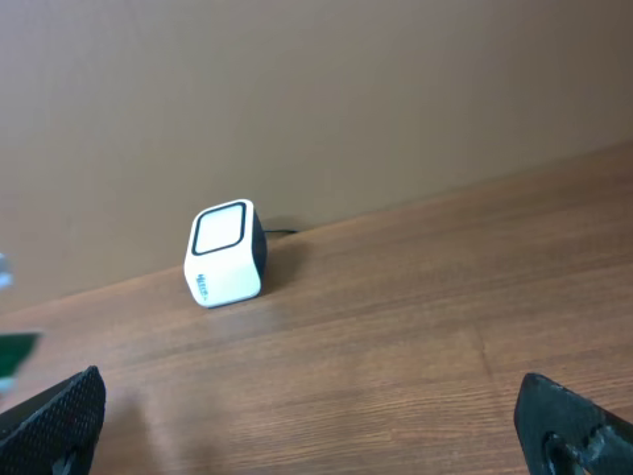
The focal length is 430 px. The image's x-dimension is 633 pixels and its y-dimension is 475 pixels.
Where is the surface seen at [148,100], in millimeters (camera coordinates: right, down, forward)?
(-226, -183, 568)

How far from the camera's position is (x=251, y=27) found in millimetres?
522

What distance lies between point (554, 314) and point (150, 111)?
0.529 meters

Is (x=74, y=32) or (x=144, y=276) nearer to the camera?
(x=74, y=32)

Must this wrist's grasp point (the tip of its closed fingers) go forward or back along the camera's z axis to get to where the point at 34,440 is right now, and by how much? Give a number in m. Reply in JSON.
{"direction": "back", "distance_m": 0.024}

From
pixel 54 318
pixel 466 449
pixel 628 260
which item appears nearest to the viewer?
pixel 466 449

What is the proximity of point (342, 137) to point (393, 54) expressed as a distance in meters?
0.122

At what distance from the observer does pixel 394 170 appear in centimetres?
60.1

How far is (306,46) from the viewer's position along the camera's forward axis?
53.1 cm

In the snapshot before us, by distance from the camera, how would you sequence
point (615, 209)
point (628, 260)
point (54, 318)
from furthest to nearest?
point (54, 318) > point (615, 209) > point (628, 260)

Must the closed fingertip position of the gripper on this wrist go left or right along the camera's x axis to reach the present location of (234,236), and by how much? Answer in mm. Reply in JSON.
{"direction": "left", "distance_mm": 99}

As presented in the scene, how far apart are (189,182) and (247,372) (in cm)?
32.5

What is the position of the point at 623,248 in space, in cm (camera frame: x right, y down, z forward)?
(27.8, 1.0, 38.9)

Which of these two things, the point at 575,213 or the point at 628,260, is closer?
the point at 628,260

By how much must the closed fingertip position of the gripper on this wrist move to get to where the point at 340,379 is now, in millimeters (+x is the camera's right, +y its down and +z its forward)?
(22, 83, 262)

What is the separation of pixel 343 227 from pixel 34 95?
18.08 inches

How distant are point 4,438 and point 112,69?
1.931ft

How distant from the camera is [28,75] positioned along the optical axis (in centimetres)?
55.7

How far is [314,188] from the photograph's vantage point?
0.617m

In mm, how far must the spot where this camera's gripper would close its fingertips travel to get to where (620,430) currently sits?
57

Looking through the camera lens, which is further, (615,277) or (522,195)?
(522,195)

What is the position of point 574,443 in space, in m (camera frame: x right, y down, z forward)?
(0.045, 0.036, 0.075)

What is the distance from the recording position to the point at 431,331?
373 millimetres

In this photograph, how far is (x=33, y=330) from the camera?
639mm

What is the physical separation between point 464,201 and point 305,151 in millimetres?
225

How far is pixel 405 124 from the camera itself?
0.572 metres

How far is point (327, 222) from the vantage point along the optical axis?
643 mm
